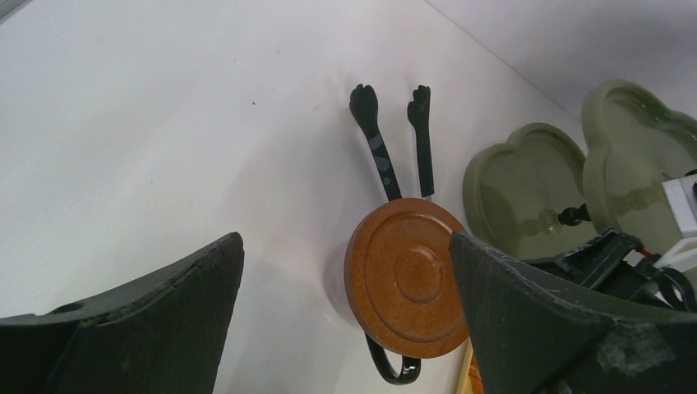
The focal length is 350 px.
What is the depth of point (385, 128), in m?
0.395
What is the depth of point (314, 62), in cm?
38.1
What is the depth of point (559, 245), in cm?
44.6
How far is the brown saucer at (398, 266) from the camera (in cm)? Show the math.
True span ≈ 10.4 cm
Edge pixels: (401, 198), (408, 355)
Span in the image = √((408 − 401)² + (355 − 198)²) = 157 px
Distance = focal length × true span / span in the image = 350 × 10.4 / 157 = 23.2 cm
